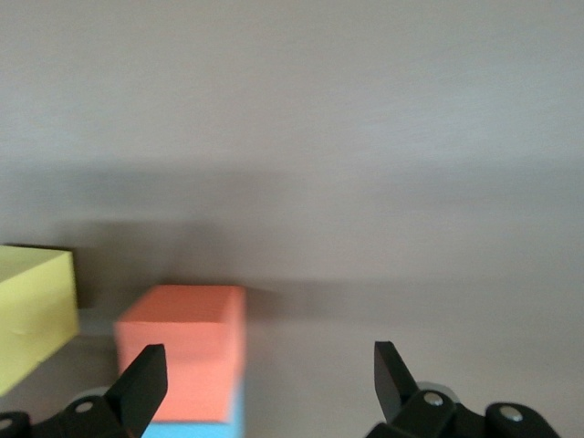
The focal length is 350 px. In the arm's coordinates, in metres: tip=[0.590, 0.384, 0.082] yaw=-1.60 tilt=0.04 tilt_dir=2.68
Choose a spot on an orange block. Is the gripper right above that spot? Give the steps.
Orange block: pixel (197, 321)
Where the gripper would land: (279, 286)
Error right in the picture ≈ -0.041 m
Error up in the picture ≈ 0.001 m
Picture right, in the arm's axes = (cos(yaw), sin(yaw)) = (cos(-1.60), sin(-1.60)) = (-0.029, -1.000)
Picture up, in the arm's axes = (-sin(yaw), cos(yaw)) = (1.000, -0.029)
Move = error right × picture right + error up × picture up = -0.041 × (-0.029, -1.000) + 0.001 × (1.000, -0.029) = (0.002, 0.041) m
Target = tip + move = (0.590, 0.384) + (0.002, 0.041) = (0.592, 0.425) m
Distance to move = √(0.002² + 0.041²) = 0.041 m
Lined up (within 0.02 m)? 0.041 ≥ 0.02, so no
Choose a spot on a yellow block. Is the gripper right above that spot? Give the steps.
Yellow block: pixel (39, 323)
Where the gripper would land: (279, 286)
Error right in the picture ≈ -0.141 m
Error up in the picture ≈ -0.007 m
Picture right, in the arm's axes = (cos(yaw), sin(yaw)) = (cos(-1.60), sin(-1.60)) = (-0.029, -1.000)
Picture up, in the arm's axes = (-sin(yaw), cos(yaw)) = (1.000, -0.029)
Move = error right × picture right + error up × picture up = -0.141 × (-0.029, -1.000) + (-0.007) × (1.000, -0.029) = (-0.003, 0.141) m
Target = tip + move = (0.590, 0.384) + (-0.003, 0.141) = (0.587, 0.525) m
Distance to move = √((-0.003)² + 0.141²) = 0.141 m
Lined up (within 0.02 m)? 0.141 ≥ 0.02, so no
